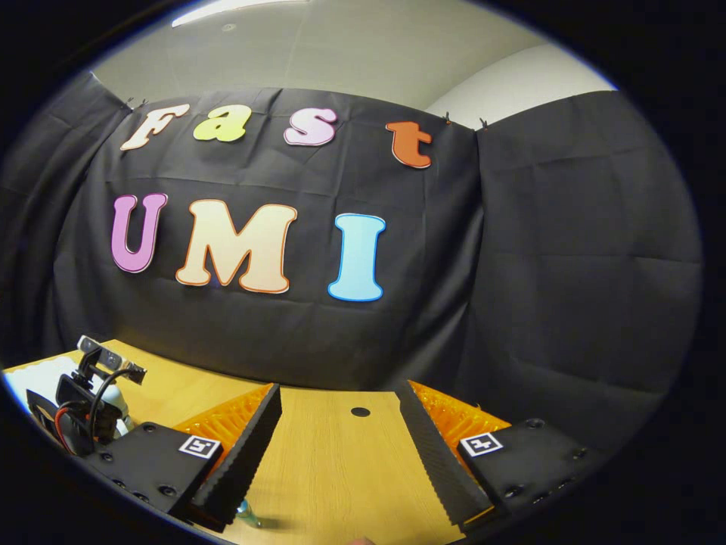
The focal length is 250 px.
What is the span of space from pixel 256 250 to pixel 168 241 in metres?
0.323

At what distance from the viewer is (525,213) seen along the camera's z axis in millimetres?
733

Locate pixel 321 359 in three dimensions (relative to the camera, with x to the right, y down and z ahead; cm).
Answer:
(-13.5, 32.6, 75.1)

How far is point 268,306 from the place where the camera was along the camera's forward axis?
2.349ft

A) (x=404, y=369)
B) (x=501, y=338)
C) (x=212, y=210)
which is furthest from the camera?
(x=404, y=369)

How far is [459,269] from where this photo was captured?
90.4cm

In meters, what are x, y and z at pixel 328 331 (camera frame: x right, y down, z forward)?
(-0.109, 0.215, 0.760)

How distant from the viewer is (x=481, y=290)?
2.913ft

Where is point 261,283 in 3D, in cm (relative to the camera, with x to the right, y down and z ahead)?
(-31.8, 3.8, 71.3)

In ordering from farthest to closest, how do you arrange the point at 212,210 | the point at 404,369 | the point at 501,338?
the point at 404,369 → the point at 501,338 → the point at 212,210

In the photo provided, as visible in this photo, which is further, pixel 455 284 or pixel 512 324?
pixel 455 284

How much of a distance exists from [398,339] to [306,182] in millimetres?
709

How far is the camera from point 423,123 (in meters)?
0.914

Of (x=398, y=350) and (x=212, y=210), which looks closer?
(x=212, y=210)

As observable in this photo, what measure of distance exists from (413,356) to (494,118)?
1.573 m

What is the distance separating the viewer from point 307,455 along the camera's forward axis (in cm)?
38.4

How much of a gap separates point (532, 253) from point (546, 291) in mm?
159

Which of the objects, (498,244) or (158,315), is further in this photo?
(498,244)

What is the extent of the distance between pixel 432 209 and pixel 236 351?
905 mm

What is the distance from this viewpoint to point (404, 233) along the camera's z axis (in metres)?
0.842

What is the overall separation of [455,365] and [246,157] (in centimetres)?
125.1

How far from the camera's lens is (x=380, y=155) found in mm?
850

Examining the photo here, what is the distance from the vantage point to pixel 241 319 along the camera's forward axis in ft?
2.257
